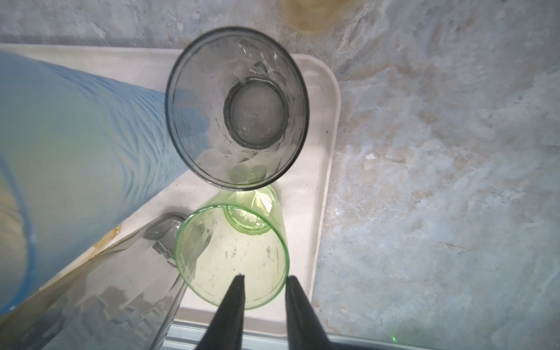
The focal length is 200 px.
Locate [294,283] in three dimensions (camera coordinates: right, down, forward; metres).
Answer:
(0.012, 0.044, 0.085)

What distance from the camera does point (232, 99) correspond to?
0.563ft

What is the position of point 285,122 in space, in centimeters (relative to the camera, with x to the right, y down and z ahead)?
(1.5, -4.2, 17.1)

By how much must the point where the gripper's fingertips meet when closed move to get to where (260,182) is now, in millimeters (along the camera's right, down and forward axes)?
(-5, -47, 12)

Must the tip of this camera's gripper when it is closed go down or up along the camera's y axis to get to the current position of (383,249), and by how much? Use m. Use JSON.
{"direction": "down", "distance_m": 0.020}

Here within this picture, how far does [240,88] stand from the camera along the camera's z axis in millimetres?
168

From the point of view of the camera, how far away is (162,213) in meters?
0.212

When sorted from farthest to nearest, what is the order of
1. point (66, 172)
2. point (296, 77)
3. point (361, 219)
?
point (361, 219)
point (296, 77)
point (66, 172)

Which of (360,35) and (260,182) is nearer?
(260,182)

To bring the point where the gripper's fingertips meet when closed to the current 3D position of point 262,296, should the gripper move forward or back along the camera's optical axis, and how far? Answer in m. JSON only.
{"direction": "forward", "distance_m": 0.037}

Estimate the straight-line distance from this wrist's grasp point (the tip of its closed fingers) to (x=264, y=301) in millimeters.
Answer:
42

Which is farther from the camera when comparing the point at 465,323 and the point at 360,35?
the point at 465,323

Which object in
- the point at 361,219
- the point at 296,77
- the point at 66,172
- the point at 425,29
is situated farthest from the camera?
the point at 361,219

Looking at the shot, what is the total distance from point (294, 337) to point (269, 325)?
8.11 inches

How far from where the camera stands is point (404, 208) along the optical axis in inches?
7.36

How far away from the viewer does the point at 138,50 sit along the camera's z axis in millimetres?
165

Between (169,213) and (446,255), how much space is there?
286 mm

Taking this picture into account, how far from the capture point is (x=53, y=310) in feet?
0.304

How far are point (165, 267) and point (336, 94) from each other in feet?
0.597

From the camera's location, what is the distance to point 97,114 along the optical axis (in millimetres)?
76

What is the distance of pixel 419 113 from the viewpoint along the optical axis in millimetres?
164

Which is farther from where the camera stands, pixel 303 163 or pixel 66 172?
pixel 303 163

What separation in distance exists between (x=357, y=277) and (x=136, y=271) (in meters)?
0.207

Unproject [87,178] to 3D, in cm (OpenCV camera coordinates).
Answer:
(-6.2, 0.1, 6.7)

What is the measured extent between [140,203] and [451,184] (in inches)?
9.60

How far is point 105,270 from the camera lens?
0.120m

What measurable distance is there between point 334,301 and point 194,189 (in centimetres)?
19.5
